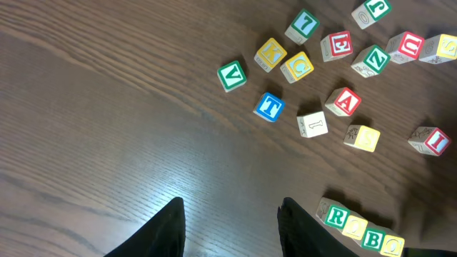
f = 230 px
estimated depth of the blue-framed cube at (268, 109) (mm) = 308
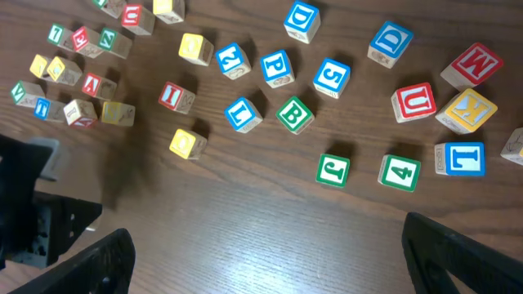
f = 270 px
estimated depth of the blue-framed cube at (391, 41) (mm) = 263
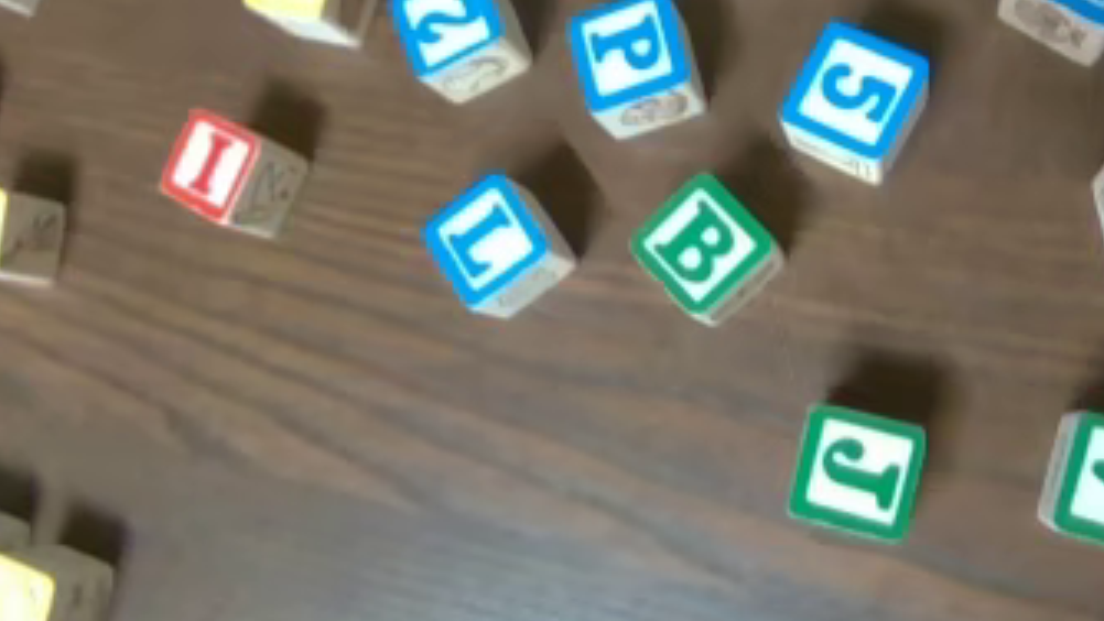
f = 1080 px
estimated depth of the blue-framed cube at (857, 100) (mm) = 282
